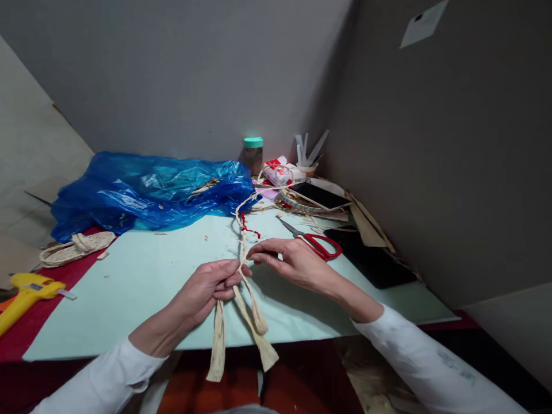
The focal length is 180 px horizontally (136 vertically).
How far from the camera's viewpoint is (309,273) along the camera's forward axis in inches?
9.03

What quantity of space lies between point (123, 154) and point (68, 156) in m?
1.219

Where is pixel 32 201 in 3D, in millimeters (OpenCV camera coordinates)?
(-1650, -53, 947)

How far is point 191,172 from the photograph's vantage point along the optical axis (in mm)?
468

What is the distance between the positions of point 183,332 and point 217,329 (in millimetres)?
48

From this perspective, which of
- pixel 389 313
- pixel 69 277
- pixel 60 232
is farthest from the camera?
pixel 60 232

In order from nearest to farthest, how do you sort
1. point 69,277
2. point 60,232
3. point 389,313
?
point 389,313
point 69,277
point 60,232

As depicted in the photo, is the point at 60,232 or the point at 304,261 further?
the point at 60,232

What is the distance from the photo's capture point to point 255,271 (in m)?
0.331

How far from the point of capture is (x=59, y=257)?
292 mm

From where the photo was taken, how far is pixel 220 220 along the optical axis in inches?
17.31

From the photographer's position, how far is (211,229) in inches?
16.11

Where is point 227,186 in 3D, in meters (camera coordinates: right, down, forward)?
(-0.126, -0.070, 0.444)

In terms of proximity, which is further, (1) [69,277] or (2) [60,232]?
(2) [60,232]

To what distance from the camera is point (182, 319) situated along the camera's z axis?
0.199 meters

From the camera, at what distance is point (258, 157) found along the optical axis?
23.66 inches

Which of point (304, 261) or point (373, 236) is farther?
point (373, 236)

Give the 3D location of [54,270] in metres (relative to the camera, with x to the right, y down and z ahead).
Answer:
(-0.426, 0.165, 0.277)

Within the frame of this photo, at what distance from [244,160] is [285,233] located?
0.382m

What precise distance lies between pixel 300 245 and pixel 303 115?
53.9cm

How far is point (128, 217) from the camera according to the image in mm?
395

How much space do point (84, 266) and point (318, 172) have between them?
2.282 ft

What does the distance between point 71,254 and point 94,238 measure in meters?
0.053
